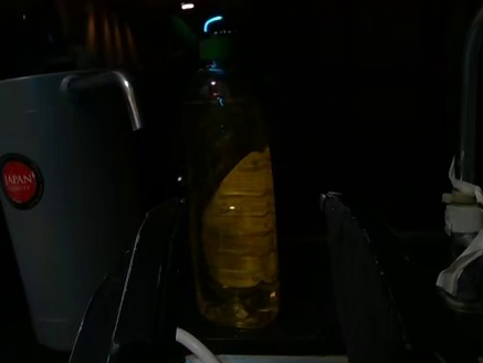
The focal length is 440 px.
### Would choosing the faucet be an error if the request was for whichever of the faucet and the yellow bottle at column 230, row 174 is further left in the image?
yes

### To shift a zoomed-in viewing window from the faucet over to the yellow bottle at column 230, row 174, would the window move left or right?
left

